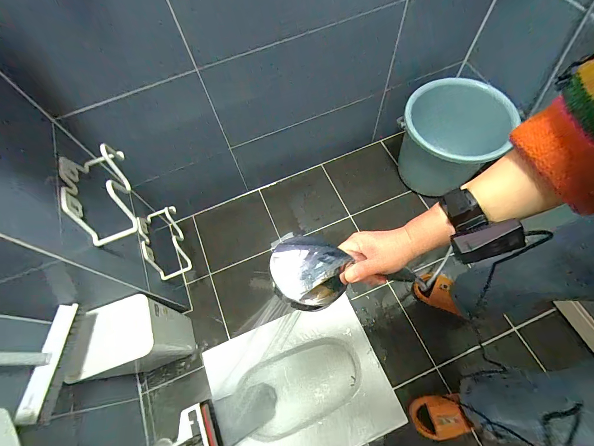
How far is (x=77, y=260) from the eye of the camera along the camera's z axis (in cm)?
64.8

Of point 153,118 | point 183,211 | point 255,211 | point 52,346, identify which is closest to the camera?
point 52,346

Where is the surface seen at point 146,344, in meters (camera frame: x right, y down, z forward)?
(-0.364, 0.294, 0.703)

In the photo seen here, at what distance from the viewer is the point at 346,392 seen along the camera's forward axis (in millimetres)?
1009

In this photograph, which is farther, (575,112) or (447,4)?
(447,4)

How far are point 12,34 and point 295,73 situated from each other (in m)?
0.632

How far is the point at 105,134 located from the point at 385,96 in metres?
0.931

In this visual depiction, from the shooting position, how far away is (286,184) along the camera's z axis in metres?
1.246

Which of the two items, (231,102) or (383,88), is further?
(383,88)

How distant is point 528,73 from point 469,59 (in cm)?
26.2

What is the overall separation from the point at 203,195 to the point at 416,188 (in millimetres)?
841

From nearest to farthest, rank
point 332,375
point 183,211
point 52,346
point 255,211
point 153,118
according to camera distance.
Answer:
point 52,346 → point 153,118 → point 332,375 → point 183,211 → point 255,211

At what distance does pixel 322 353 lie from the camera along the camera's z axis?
1063 mm

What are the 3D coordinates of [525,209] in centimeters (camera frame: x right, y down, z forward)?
(25.5, -1.5, 32.4)

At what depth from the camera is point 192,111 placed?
0.858m

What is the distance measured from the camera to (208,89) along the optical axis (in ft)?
2.635

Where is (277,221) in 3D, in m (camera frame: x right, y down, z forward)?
(-0.078, -0.005, 1.176)

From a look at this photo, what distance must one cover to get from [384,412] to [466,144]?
971mm

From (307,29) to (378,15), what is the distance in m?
0.223

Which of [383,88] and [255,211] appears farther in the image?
[255,211]

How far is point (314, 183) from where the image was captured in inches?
49.77

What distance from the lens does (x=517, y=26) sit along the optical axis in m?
1.002

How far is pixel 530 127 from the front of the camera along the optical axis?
30.8cm
